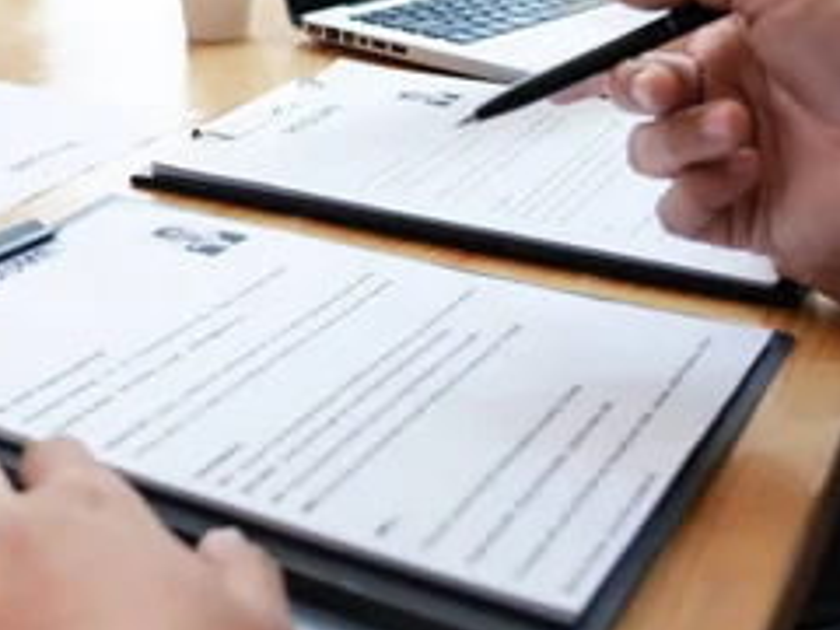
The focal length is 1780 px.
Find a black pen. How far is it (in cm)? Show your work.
Pixel: (596, 61)
Edges: (463, 120), (722, 12)
Span in the image = sqrt((722 - 463)**2 + (120 - 12)**2) = 281 px
Actual span ~ 9.4 cm
Depth = focal length * actual span / span in the image = 1780 * 9.4 / 281 = 59.5 cm
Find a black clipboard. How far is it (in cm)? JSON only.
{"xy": [299, 565], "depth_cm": 47.2}
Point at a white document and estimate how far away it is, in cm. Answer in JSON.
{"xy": [323, 390], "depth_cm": 54.3}
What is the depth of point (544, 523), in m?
0.479
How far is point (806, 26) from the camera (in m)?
0.555
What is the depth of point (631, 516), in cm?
48.2
